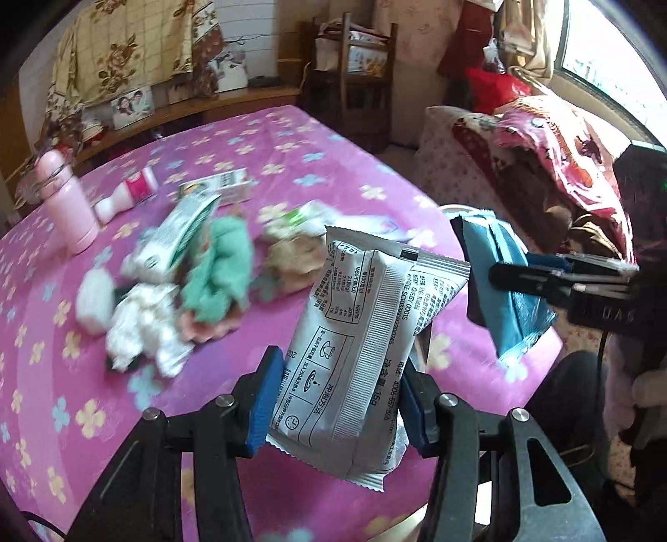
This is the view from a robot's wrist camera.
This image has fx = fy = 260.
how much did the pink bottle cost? i can't tell the price of the bottle from a photo.
How far away does the green cloth seen at (216,276) sit from the point where this was shot? Answer in m. Round it. Just the number. 0.20
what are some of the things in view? a flowered table, packets, bottles, cloths, a wooden chair
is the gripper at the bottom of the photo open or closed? open, with a packet between its jaws
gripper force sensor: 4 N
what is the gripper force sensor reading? the gripper force sensor reads 4 N.
